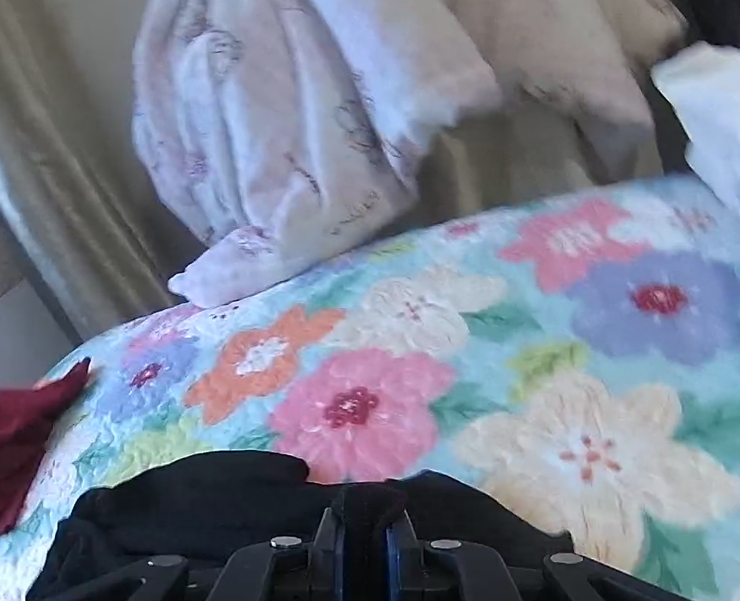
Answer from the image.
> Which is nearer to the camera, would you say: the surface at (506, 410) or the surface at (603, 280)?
I'd say the surface at (506, 410).
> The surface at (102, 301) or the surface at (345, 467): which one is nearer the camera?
The nearer one is the surface at (345, 467).
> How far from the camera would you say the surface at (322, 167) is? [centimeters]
That's 71.6cm.
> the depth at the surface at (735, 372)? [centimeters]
Estimated at 29.8cm.
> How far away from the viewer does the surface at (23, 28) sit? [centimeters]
Approximately 111.7cm.
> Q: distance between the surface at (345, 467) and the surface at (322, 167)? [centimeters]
Around 45.9cm, point to point.
